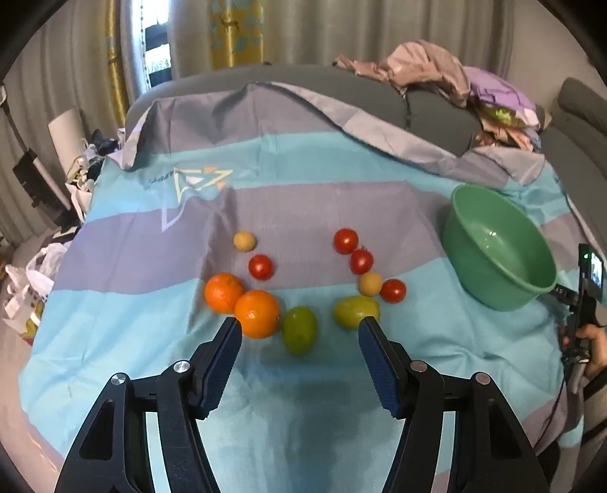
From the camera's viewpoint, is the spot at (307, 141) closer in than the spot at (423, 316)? no
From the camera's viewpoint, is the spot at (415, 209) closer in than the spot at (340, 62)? yes
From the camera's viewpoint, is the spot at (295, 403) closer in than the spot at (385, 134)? yes
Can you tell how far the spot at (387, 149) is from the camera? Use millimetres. 457
